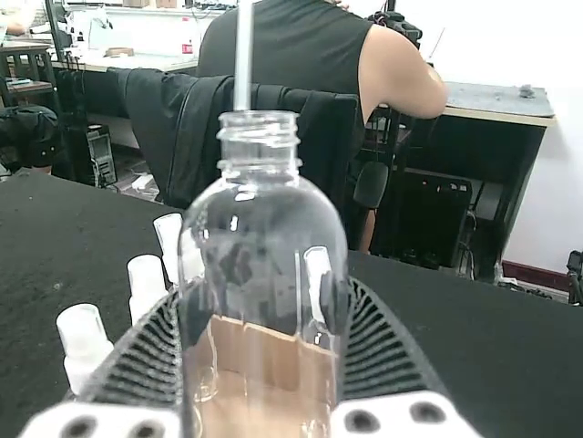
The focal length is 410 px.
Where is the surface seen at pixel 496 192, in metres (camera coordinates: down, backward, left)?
(-0.084, -1.621, -0.819)

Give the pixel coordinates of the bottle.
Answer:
[260, 256]

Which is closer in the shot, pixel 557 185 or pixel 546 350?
pixel 546 350

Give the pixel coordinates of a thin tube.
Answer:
(243, 55)

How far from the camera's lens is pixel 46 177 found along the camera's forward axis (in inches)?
24.55

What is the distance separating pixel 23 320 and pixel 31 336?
25 mm

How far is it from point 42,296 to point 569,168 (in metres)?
1.65

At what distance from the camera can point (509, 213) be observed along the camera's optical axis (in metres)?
1.62

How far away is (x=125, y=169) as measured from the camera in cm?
201.9

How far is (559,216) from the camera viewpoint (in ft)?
4.93

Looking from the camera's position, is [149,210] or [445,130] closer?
[149,210]

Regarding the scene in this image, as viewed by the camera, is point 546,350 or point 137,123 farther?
point 137,123

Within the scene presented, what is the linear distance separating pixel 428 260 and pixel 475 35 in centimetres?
92.0

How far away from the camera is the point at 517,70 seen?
5.346 feet

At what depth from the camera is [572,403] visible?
12.18 inches

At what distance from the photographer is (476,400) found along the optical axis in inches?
12.30

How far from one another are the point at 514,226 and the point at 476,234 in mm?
143

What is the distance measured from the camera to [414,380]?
8.4cm

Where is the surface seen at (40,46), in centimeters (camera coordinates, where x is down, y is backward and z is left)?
(-66.8, -166.2, 98.4)
